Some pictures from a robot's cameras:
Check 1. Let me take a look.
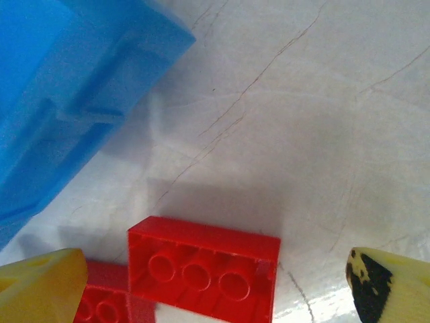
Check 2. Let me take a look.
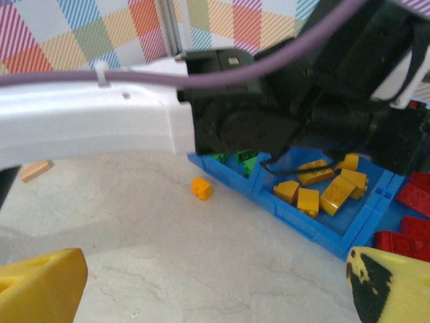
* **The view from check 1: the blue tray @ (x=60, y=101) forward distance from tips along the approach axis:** 6 millimeters.
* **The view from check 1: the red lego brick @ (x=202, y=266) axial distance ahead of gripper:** 10 millimeters.
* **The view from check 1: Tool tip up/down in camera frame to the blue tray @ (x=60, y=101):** Up.
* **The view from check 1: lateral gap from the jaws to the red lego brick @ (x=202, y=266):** Left 6 millimeters.
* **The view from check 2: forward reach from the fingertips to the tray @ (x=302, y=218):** 234 millimeters.
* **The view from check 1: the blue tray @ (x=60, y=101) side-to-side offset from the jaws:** Left 44 millimeters.
